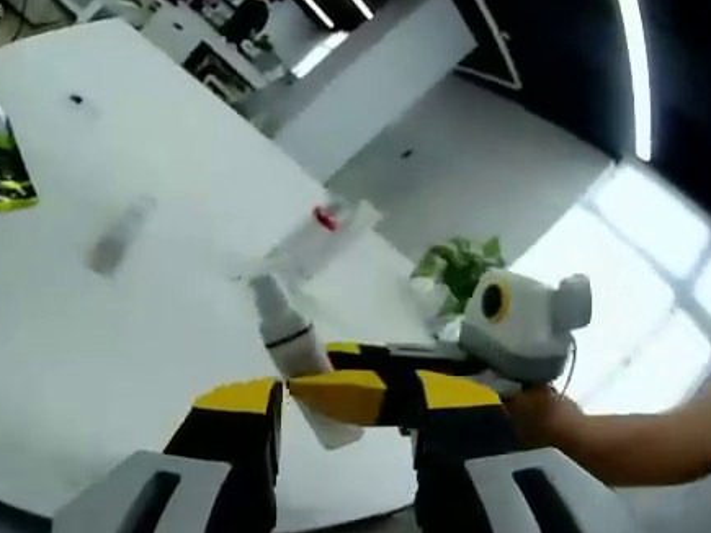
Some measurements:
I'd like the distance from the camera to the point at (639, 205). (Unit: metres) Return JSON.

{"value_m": 2.02}

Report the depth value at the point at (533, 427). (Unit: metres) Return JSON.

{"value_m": 0.19}

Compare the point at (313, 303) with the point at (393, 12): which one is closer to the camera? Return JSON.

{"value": "point at (313, 303)"}

